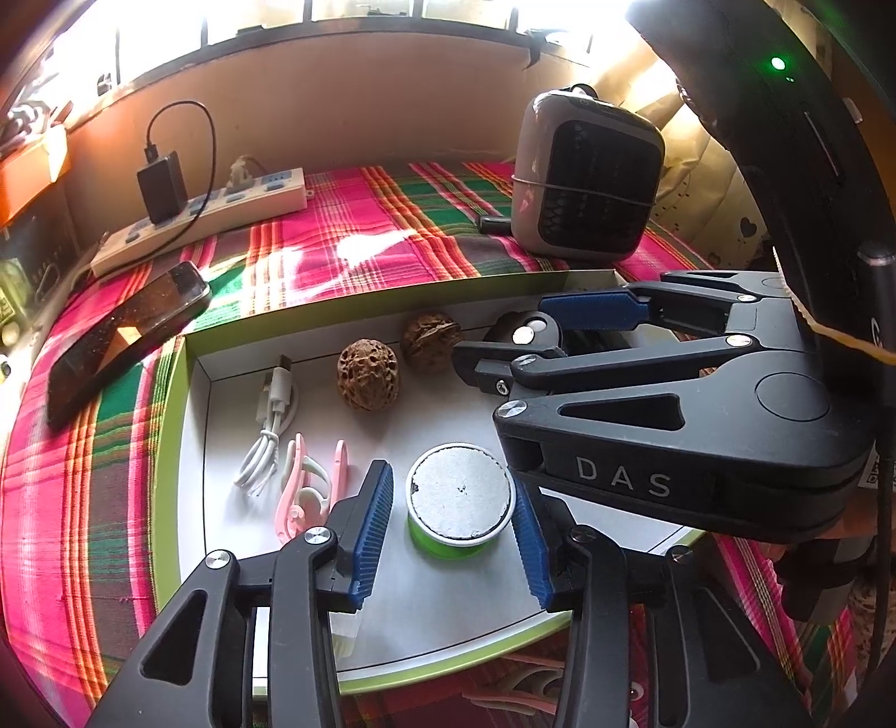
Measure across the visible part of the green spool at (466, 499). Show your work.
True span ≈ 3.3 cm
Endpoints: (406, 503), (515, 497)
Span in the image = √((515 − 406)² + (503 − 497)²) = 109 px
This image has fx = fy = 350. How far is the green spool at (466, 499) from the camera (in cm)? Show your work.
Depth = focal length × true span ÷ span in the image = 350 × 3.3 ÷ 109 = 10.6 cm
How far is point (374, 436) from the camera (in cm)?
14.3
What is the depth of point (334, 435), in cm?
14.1
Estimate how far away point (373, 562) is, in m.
0.082
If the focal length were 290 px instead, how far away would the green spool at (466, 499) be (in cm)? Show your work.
Depth = focal length × true span ÷ span in the image = 290 × 3.3 ÷ 109 = 8.8 cm
